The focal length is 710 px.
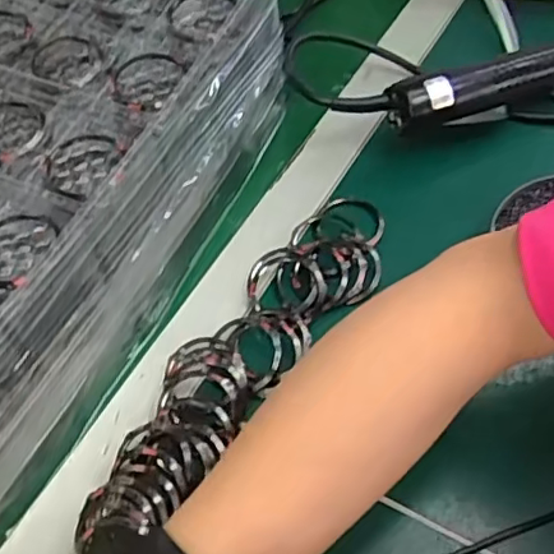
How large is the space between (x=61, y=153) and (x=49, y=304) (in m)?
0.10

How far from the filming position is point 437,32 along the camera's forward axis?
22.62 inches

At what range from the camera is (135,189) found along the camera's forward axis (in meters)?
0.41

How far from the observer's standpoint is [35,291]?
14.61 inches

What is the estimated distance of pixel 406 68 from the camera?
21.70 inches

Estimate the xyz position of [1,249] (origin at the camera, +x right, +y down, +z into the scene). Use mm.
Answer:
(-147, -15, 388)

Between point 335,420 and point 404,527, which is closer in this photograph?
point 335,420

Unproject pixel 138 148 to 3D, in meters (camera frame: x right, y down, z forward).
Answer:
(-0.080, -0.074, 0.417)

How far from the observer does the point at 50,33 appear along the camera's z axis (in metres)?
0.49

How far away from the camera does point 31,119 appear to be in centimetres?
43.9

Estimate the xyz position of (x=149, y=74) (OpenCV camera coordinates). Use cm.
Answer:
(-7.9, -12.6, 45.0)

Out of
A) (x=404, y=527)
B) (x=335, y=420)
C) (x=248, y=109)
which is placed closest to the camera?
(x=335, y=420)

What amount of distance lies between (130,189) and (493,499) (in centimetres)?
26.2

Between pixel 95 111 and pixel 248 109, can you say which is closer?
pixel 95 111

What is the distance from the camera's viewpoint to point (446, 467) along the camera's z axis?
1.255ft

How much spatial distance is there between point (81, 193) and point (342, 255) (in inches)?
6.47

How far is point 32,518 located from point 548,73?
442 millimetres

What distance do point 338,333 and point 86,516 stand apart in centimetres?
16.9

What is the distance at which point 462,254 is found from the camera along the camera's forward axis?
32.4 centimetres

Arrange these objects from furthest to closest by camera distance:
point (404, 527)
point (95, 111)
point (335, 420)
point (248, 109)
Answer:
point (248, 109)
point (95, 111)
point (404, 527)
point (335, 420)

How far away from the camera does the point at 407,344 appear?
0.30 meters

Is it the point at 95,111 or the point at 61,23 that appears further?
the point at 61,23

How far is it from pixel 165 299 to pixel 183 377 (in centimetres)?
7.3
